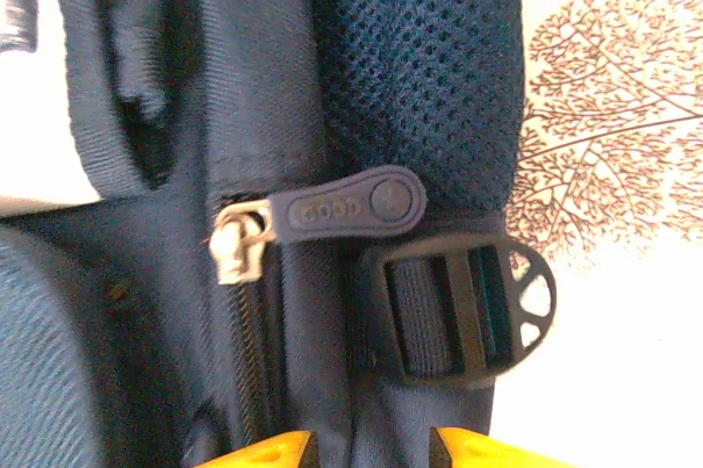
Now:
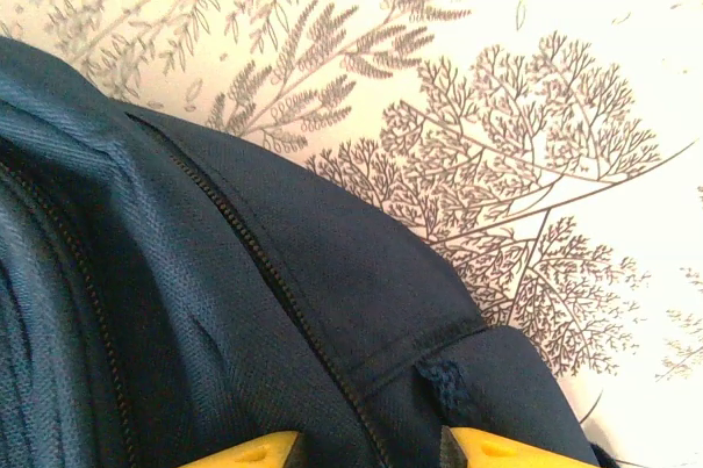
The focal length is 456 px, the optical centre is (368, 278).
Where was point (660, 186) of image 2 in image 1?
out of view
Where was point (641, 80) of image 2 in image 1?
out of view
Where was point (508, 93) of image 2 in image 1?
out of view
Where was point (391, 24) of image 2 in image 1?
out of view
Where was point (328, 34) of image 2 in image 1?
out of view
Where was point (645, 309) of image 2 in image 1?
out of view
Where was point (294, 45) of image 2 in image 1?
out of view
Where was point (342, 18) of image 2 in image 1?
out of view
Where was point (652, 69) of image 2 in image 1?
out of view
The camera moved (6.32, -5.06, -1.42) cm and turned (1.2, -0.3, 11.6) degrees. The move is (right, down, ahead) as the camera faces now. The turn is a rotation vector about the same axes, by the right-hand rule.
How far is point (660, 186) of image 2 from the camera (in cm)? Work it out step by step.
In image 1: out of view, so can't triangulate
Depth by eye ≈ 12.0 cm
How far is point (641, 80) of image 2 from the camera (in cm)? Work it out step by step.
In image 1: out of view, so can't triangulate
Depth by eye ≈ 11.8 cm
